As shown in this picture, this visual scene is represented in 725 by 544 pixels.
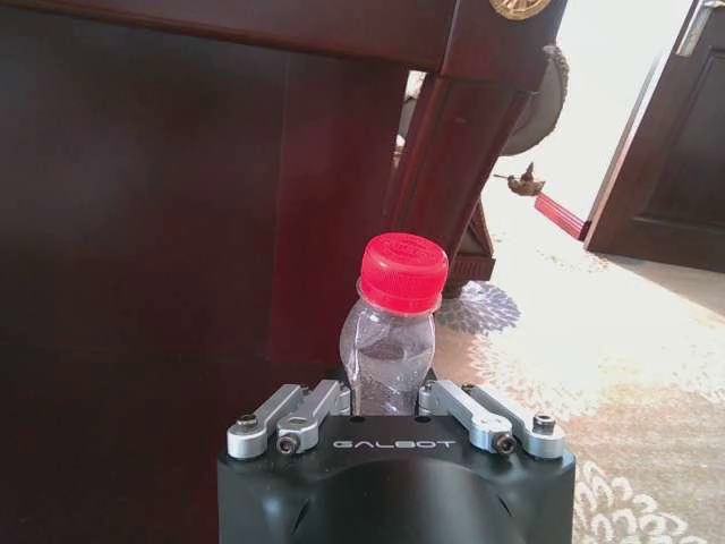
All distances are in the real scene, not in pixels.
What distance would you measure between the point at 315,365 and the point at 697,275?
1842mm

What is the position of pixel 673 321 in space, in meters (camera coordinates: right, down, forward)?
(1.069, 0.157, 1.488)

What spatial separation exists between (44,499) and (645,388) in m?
1.280

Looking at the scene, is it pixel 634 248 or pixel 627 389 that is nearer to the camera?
pixel 627 389

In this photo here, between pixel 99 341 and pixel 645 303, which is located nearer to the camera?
pixel 99 341

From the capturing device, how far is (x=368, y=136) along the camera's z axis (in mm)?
720

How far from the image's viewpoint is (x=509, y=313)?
4.515 ft

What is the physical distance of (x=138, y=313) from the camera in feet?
2.705

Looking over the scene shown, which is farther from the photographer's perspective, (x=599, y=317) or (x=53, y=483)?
(x=599, y=317)

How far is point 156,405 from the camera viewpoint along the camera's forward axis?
75.9 cm

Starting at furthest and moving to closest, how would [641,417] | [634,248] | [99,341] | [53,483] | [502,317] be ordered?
[634,248], [502,317], [641,417], [99,341], [53,483]

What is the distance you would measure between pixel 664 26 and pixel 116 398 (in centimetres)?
200.7

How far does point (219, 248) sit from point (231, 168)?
14.9 centimetres

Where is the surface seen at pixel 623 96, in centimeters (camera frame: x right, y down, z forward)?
(104.7, -70.1, 172.9)

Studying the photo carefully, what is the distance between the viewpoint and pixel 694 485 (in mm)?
872

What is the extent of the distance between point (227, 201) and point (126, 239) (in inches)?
7.48

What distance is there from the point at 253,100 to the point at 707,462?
1150 mm

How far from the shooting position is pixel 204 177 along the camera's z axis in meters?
0.732

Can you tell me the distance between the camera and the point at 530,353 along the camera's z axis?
1.195 metres

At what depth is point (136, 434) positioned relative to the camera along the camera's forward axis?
0.702 m

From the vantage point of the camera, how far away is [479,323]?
1.295 meters

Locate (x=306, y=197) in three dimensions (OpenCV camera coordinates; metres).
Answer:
(-0.088, -0.133, 0.763)

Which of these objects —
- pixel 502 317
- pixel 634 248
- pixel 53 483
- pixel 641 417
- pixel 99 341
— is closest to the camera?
pixel 53 483
